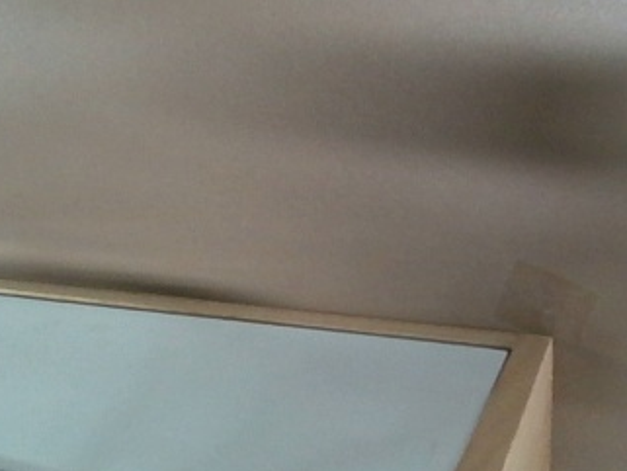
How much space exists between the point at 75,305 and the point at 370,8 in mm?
153

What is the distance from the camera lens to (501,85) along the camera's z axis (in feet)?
0.739

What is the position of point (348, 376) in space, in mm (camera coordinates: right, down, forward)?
(11, 42, 225)

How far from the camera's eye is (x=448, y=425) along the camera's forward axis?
0.642ft

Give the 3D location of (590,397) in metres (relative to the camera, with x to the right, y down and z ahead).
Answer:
(0.092, 0.054, 0.241)

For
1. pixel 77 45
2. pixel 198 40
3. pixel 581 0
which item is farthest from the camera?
pixel 77 45

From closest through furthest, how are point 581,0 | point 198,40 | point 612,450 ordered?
1. point 581,0
2. point 612,450
3. point 198,40

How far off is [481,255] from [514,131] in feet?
0.138

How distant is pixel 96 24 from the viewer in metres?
0.281

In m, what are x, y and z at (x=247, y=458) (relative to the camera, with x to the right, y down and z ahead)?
(-0.016, 0.056, 0.192)

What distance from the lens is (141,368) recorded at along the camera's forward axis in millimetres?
242

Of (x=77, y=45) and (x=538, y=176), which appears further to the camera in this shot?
(x=77, y=45)

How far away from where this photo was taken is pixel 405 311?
10.29 inches

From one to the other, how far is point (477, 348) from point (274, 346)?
6.5cm

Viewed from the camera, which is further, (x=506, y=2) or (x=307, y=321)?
(x=307, y=321)

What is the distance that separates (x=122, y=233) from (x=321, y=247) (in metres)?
0.084

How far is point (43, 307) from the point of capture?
0.293m

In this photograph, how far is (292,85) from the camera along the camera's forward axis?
25.5cm

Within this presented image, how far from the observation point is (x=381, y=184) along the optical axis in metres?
0.252

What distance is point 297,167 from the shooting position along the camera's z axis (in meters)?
0.263

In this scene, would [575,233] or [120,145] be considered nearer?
[575,233]

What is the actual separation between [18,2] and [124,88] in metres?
0.052

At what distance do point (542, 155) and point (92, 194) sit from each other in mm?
173
